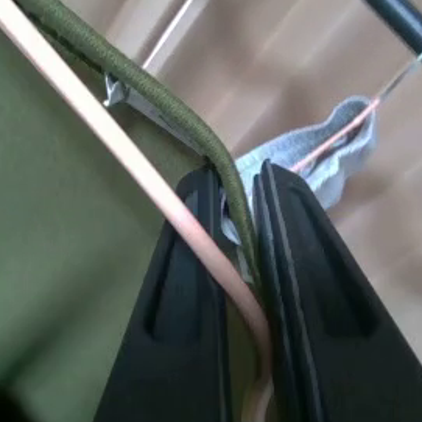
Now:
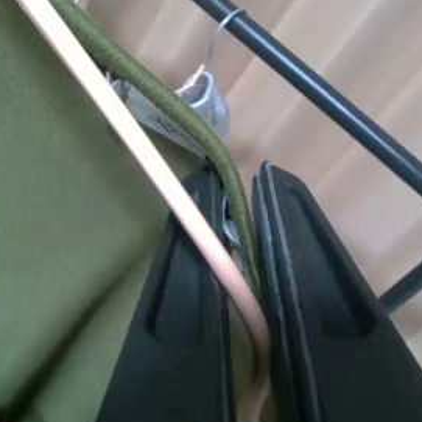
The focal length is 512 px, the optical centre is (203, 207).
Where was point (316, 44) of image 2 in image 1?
out of view
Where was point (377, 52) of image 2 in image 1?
out of view
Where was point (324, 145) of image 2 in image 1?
out of view
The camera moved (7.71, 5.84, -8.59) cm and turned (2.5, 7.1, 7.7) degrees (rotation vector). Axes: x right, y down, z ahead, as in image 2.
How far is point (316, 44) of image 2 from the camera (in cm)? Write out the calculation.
In image 1: out of view, so can't triangulate
Depth ≈ 66.5 cm
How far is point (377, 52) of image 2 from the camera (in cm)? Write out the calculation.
In image 1: out of view, so can't triangulate
Depth ≈ 64.0 cm
